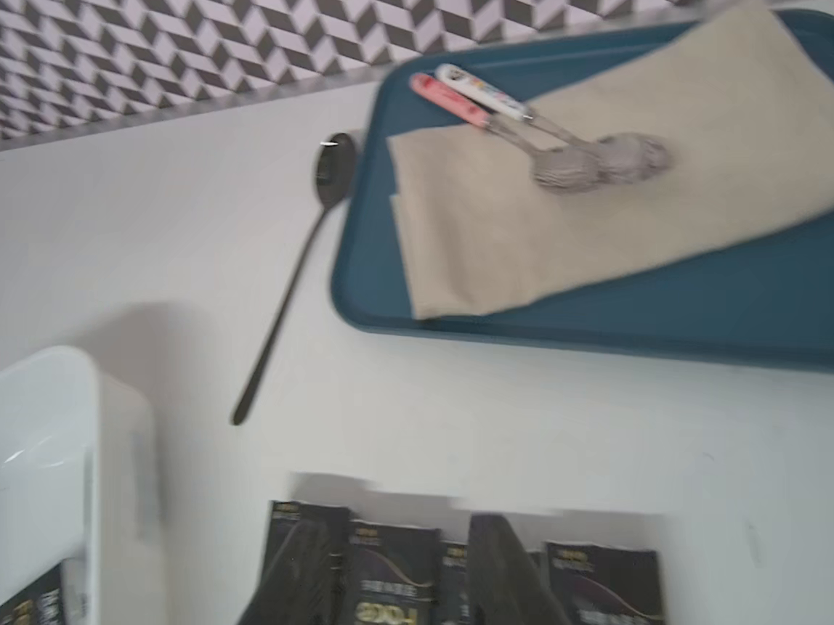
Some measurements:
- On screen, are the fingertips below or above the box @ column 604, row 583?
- Above.
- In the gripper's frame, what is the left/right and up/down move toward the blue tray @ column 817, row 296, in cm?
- 22.2 cm right; 3.7 cm down.
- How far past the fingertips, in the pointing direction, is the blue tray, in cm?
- 14.3 cm.
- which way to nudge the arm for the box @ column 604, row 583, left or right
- Right.
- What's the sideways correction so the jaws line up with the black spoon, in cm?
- 1.5 cm left.
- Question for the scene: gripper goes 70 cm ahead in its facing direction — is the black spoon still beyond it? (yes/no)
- No.
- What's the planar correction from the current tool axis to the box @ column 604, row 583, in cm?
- 9.8 cm right; 11.4 cm down.
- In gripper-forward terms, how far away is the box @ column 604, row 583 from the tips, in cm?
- 6.0 cm.
